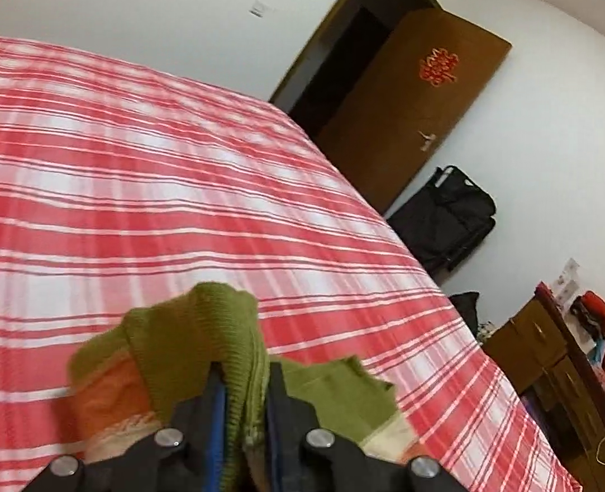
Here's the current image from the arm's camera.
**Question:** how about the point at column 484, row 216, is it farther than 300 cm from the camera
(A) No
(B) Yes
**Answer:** A

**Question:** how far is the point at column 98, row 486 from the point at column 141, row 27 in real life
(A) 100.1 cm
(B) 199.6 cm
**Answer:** B

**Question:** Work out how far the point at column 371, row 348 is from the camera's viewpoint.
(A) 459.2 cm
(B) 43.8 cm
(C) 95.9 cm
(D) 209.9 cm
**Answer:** B

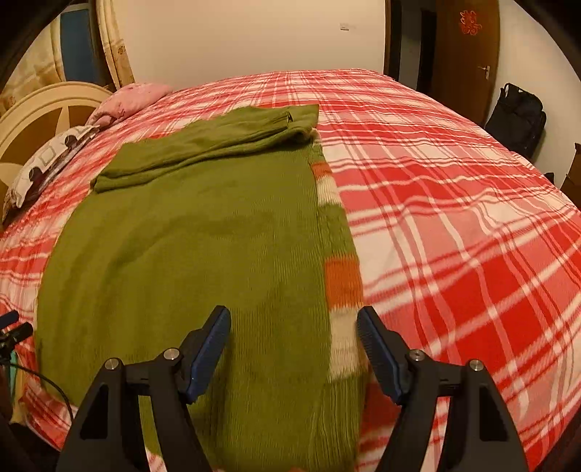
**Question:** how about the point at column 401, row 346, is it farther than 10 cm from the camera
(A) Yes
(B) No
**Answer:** B

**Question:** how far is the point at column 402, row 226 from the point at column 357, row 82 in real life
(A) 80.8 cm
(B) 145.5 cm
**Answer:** A

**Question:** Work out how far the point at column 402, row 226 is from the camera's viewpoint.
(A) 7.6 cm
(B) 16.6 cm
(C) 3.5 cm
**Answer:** B

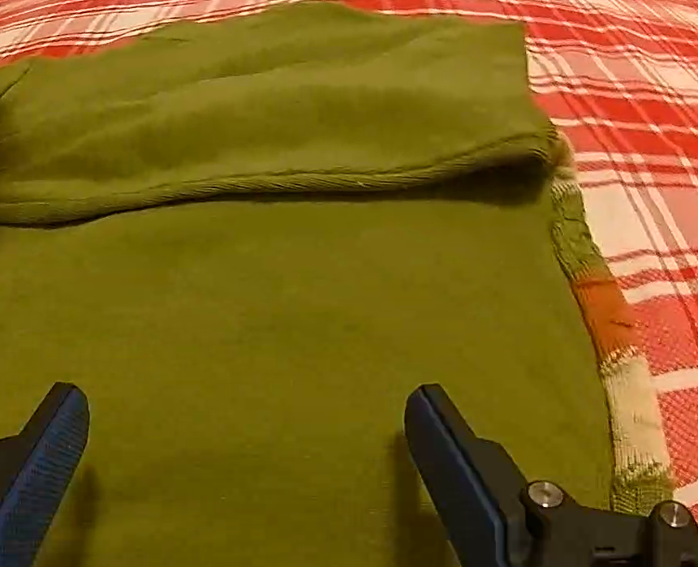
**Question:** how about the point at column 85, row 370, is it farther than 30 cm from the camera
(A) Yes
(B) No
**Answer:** B

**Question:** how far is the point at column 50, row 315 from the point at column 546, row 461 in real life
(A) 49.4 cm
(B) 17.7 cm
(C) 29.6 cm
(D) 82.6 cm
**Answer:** B

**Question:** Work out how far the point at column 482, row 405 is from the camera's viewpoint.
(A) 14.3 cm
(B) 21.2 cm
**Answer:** A

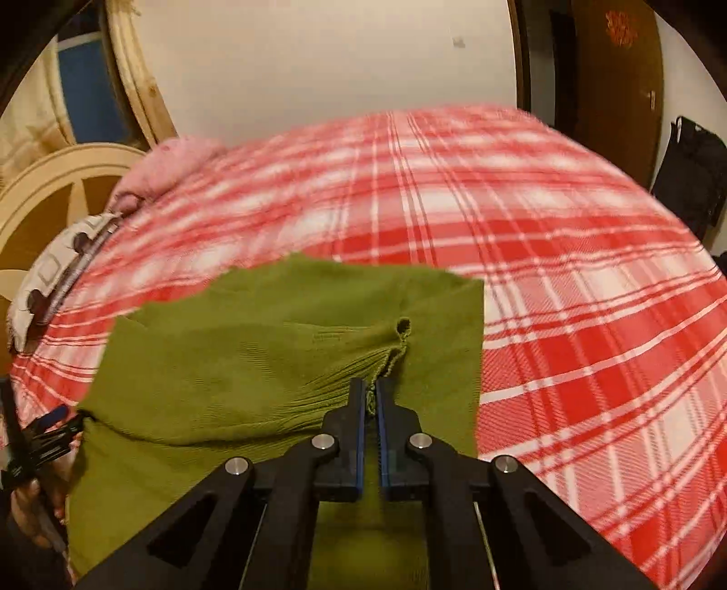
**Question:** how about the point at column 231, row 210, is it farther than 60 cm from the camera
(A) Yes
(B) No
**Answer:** B

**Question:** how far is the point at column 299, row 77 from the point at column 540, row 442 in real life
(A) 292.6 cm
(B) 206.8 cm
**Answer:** B

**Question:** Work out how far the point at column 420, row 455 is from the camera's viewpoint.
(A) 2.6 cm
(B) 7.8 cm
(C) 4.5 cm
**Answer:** B

